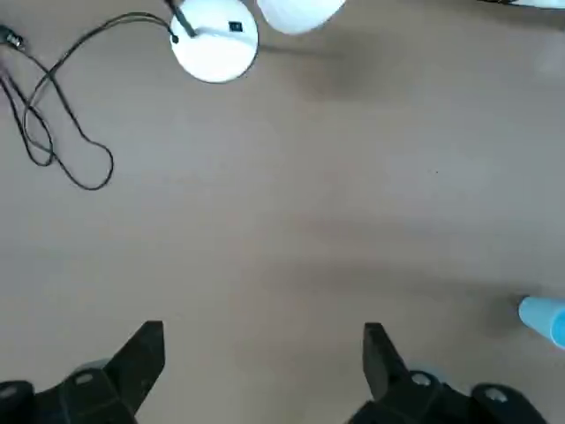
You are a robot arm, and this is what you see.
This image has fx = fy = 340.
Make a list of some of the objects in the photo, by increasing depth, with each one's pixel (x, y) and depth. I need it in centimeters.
white desk lamp: [217, 41], 53.6 cm
light blue cup: [546, 316], 56.6 cm

